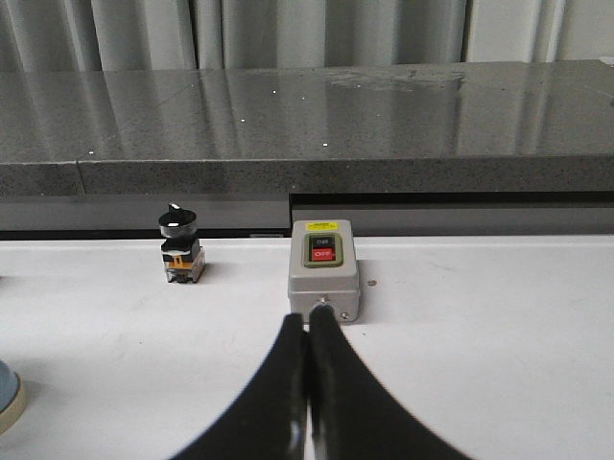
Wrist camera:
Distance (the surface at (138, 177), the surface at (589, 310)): 44.7 centimeters.
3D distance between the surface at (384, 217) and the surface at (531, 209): 15.6 centimeters.
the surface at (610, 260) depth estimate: 47.9 centimeters.
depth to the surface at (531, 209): 51.2 centimeters.
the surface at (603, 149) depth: 48.7 centimeters.
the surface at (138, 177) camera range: 50.3 centimeters.
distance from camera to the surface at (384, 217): 52.6 centimeters.
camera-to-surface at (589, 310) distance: 40.8 centimeters.
